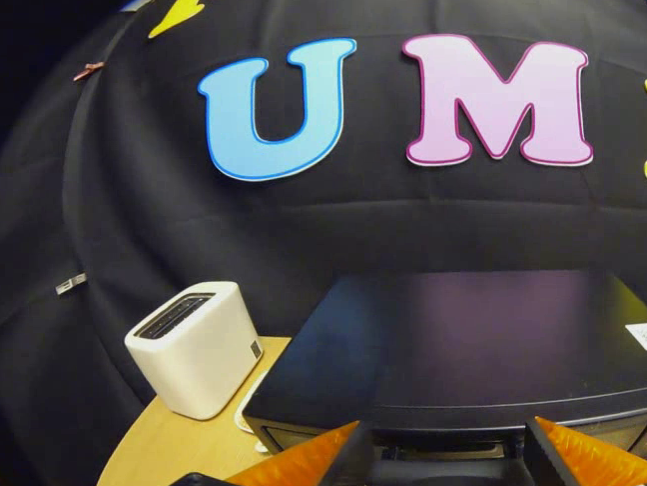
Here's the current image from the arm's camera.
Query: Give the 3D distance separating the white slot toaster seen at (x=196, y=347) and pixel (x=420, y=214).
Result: approx. 17.8 inches
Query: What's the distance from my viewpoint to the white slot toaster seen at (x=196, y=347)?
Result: approx. 15.7 inches
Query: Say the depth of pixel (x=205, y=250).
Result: approx. 28.5 inches
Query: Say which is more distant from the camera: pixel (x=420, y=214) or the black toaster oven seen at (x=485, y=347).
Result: pixel (x=420, y=214)
